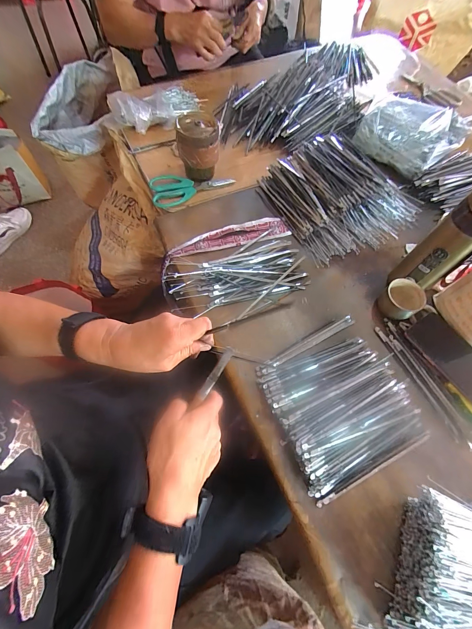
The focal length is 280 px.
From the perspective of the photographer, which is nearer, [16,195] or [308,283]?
[308,283]

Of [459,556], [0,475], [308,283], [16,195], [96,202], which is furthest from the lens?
[16,195]

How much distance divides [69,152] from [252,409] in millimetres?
956

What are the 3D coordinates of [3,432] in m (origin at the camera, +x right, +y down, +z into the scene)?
(-0.192, 0.098, 0.222)

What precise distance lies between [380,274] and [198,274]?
0.355 metres

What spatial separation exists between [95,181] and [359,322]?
99.7 centimetres

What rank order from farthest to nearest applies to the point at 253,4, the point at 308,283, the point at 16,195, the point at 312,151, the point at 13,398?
the point at 16,195, the point at 253,4, the point at 312,151, the point at 308,283, the point at 13,398

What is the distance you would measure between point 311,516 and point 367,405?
170 millimetres

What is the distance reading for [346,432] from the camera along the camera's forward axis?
1.255 feet

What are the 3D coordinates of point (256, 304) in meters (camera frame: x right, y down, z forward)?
(0.037, -0.017, 0.496)

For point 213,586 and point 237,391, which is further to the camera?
point 213,586

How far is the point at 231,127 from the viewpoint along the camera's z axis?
0.713 m

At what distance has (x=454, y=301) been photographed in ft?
1.583

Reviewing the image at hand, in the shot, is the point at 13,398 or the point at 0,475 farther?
the point at 13,398

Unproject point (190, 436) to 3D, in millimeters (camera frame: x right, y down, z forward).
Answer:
(-47, 127, 282)

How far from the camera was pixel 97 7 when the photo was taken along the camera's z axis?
1448mm

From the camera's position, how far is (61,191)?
1.395 m

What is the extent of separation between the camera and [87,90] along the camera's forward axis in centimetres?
94.6

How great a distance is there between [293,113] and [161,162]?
34.4cm

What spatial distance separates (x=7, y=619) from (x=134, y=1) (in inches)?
45.78

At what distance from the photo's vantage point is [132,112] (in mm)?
628

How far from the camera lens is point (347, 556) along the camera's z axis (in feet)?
1.138

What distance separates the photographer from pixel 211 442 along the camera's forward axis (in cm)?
29.7
